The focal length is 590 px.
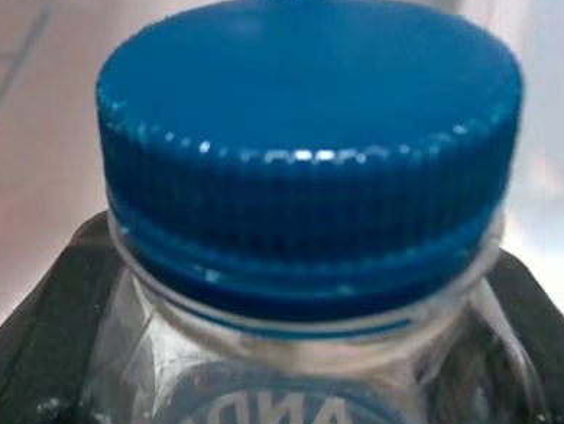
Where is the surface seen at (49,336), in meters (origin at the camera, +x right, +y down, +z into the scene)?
(-0.025, 0.013, 0.062)

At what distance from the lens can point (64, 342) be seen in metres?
0.061

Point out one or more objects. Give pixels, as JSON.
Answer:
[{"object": "blue cap", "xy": [307, 117]}]

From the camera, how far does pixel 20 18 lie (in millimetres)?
325

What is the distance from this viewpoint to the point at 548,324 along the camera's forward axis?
0.072 m

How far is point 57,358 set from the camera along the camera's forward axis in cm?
6.0

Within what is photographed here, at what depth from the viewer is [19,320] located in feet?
0.213

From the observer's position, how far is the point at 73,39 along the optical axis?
0.328 m

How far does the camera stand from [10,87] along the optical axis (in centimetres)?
34.7

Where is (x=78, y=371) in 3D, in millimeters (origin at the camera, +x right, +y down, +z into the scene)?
(-21, 16, 59)

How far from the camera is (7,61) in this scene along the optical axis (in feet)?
1.113
